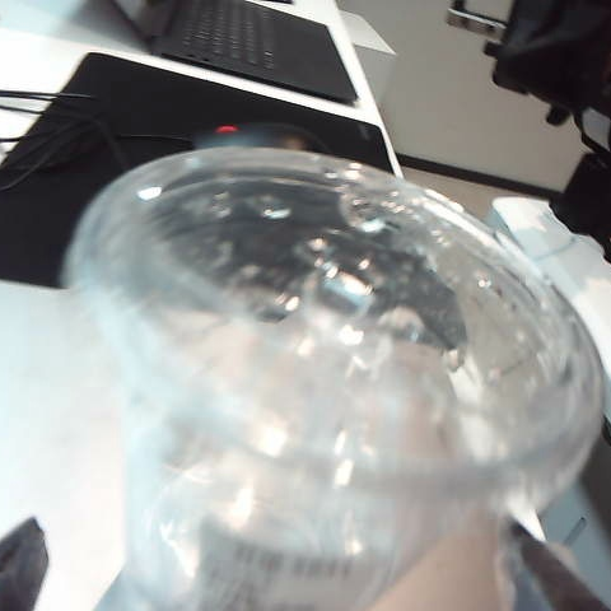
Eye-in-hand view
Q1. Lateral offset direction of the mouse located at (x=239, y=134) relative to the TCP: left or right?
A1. Left

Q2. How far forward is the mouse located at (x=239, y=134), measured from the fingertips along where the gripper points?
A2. 37.3 centimetres

